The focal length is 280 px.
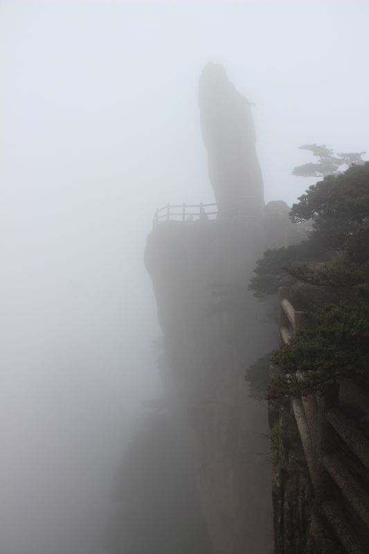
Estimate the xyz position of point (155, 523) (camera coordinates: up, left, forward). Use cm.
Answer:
(-1900, 224, 2133)

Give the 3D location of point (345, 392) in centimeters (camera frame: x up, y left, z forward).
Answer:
(-176, -244, 420)

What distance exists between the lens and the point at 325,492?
3.26 metres

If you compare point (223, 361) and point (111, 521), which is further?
point (111, 521)

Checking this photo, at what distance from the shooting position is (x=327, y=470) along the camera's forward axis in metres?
3.24

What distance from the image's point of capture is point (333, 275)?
17.6 ft

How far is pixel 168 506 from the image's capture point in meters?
22.2

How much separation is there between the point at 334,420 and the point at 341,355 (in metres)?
0.85

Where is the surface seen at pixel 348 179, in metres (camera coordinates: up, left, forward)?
(2.90, -4.89, 8.23)

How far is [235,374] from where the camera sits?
1797cm

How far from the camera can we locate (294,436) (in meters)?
4.61

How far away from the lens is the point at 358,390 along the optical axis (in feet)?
14.0

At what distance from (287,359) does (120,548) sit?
27398mm

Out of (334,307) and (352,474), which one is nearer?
(352,474)

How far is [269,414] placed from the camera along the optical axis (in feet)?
19.4

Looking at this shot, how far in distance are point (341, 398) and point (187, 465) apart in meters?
25.3

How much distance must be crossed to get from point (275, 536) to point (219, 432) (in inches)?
564

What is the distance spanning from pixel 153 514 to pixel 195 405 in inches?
436

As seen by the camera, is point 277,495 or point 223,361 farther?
point 223,361

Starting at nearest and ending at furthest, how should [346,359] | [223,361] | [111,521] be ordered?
1. [346,359]
2. [223,361]
3. [111,521]

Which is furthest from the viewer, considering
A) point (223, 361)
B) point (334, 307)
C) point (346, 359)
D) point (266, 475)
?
point (223, 361)

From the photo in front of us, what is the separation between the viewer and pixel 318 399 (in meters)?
3.52

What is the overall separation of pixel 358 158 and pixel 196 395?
69.6 feet
